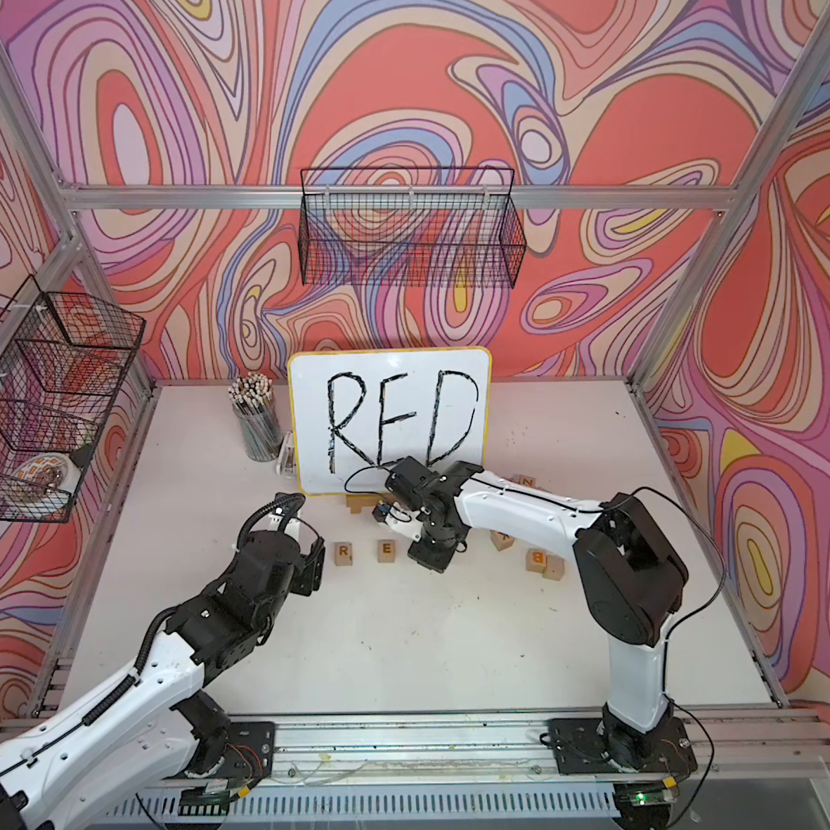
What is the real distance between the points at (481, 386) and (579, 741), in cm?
56.0
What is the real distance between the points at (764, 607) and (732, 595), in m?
0.073
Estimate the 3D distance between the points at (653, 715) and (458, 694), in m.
0.282
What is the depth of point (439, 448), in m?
0.936
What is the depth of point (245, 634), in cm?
58.1
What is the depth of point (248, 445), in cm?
104.9
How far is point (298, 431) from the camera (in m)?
0.917
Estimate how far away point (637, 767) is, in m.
0.667
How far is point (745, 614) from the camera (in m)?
0.926
